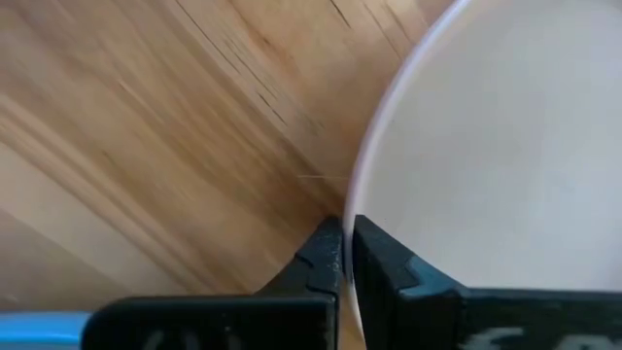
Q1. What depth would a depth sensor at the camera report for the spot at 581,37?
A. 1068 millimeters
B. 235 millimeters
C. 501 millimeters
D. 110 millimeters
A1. D

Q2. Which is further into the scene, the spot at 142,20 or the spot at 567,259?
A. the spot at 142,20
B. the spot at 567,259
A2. B

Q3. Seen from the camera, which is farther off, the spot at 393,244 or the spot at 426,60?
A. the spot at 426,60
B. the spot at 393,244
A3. A

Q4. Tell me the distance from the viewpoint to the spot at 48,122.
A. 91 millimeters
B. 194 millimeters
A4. A

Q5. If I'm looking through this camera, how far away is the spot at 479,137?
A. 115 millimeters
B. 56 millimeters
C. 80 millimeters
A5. A

